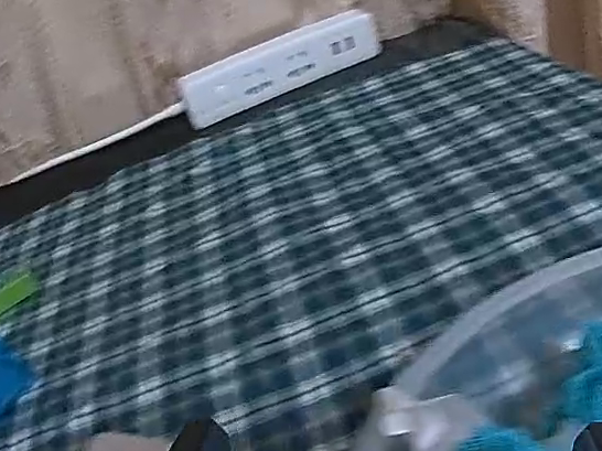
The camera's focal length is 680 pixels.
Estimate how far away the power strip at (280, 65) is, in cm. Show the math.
Real size ≈ 18.9 cm
Edge pixels: (184, 106), (375, 25)
Size in pixels = sqrt((375 - 184)^2 + (106 - 25)^2) = 207 px
Depth = focal length * real size / size in pixels = 680 * 18.9 / 207 = 62.1 cm
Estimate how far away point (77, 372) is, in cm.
32.7
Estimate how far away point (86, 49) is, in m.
0.546
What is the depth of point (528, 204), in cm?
34.8
